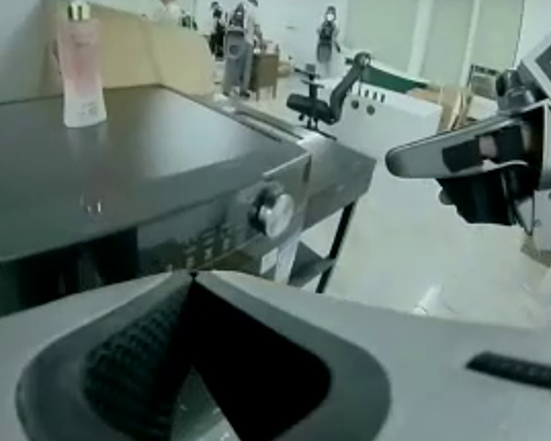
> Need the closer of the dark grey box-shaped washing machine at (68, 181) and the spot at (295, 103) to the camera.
The dark grey box-shaped washing machine at (68, 181).
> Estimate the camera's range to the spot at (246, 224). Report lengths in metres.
Approx. 0.41m.
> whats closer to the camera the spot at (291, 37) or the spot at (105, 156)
The spot at (105, 156).
